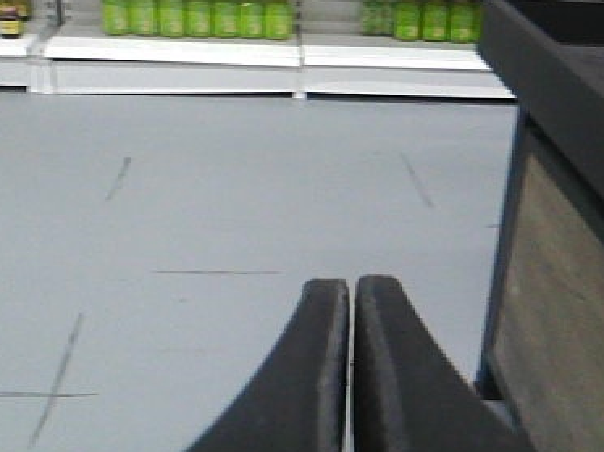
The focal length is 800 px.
the depth at point (364, 451)?
=> It's about 0.10 m away.
Work out which of point (55, 375) and point (55, 188) is closer to the camera.
=> Point (55, 375), by the look of it.
Compare point (296, 78) with point (121, 330): which one is closer to the camera?
=> Point (121, 330), I think.
Along the viewing direction, how far away is point (157, 265)?
=> Looks like 1.91 m.
How much is the distance from point (55, 188) to point (364, 451)?
=> The distance is about 2.25 m.
